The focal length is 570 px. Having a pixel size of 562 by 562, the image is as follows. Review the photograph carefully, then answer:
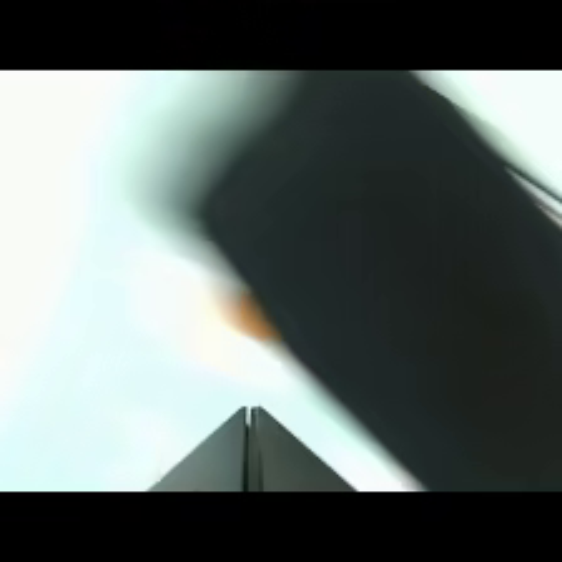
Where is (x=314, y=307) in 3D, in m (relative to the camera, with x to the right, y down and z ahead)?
(0.051, -0.004, 0.415)

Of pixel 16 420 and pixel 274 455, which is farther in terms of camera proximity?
pixel 16 420

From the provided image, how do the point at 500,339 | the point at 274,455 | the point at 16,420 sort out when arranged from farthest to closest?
the point at 16,420, the point at 500,339, the point at 274,455

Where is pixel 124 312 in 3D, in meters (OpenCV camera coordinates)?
(-0.097, 0.000, 0.464)

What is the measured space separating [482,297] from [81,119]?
0.311m

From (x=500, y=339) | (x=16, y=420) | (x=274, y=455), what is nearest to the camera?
(x=274, y=455)

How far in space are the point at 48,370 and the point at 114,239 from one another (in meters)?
0.141

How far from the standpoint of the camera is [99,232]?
445 mm

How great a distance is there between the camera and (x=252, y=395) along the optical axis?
0.455 m

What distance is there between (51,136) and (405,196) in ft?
0.867

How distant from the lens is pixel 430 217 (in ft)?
1.232

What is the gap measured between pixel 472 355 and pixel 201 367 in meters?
0.202

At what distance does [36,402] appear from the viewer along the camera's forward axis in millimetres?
513

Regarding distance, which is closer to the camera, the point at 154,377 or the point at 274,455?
the point at 274,455

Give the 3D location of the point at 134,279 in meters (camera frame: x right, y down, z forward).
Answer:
(-0.086, -0.026, 0.452)

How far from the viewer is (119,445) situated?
1.651 feet

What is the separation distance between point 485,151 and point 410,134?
4.7 cm

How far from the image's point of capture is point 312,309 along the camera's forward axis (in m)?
0.416

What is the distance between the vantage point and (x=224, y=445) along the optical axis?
0.158 m

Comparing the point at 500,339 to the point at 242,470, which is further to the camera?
the point at 500,339

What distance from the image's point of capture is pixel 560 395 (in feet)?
1.237

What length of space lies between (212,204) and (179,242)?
0.038m

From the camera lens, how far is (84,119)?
16.77 inches
